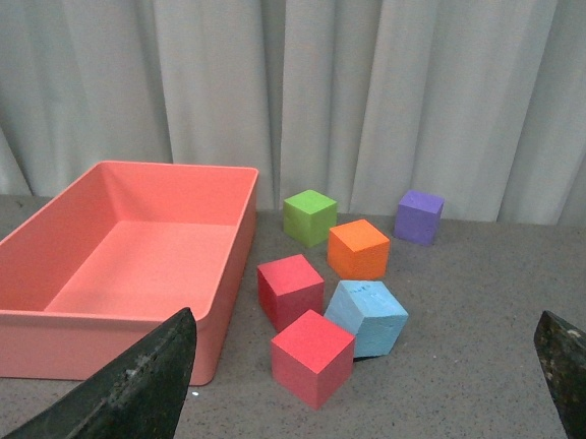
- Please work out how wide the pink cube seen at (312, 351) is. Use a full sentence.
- The span of the pink cube seen at (312, 351) from edge to edge is 8.2 centimetres.
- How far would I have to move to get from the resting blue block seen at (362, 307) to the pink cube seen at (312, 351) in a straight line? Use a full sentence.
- A string stretched from the resting blue block seen at (362, 307) to the pink cube seen at (312, 351) would measure 7.2 centimetres.
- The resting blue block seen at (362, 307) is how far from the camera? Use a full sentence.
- The depth at the resting blue block seen at (362, 307) is 41.7 centimetres.
